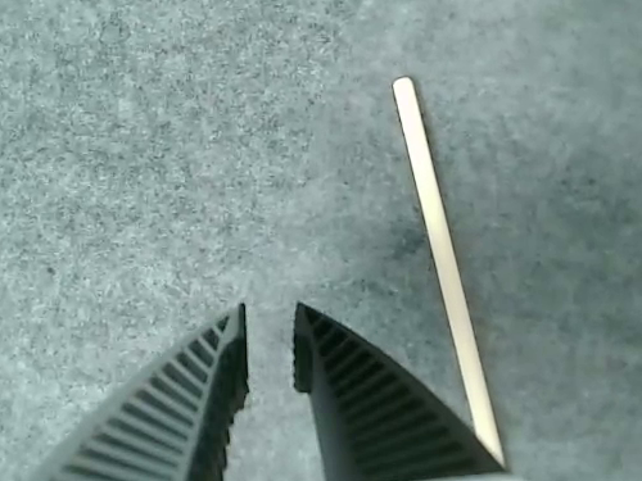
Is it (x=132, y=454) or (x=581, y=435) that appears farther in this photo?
(x=581, y=435)

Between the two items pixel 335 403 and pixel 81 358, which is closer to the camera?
pixel 335 403

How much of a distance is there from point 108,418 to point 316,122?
0.356ft

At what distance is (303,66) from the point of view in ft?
0.571

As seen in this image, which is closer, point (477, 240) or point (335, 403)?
point (335, 403)

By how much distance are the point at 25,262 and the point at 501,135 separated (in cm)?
15.4

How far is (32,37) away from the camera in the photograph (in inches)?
7.27

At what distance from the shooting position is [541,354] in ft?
0.548

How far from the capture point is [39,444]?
0.187 meters

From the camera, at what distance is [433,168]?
170mm

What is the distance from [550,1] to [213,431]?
14.5 centimetres

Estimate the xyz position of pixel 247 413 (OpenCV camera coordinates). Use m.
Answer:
(-0.023, 0.053, 0.177)

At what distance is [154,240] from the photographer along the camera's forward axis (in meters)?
0.181

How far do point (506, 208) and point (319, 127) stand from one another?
5.9cm

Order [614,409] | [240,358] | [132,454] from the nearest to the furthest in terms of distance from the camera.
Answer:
[132,454]
[240,358]
[614,409]

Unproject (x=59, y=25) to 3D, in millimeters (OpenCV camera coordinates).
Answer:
(-85, -70, 183)

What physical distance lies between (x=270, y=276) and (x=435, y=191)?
0.181 feet

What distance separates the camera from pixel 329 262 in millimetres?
174

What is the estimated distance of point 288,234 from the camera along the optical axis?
17.6 cm

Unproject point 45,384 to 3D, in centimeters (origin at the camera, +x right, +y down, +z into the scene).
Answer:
(-9.0, 4.7, 18.6)

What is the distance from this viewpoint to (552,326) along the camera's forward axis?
16.7 cm

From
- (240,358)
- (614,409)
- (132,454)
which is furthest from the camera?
(614,409)

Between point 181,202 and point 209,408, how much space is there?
0.311ft
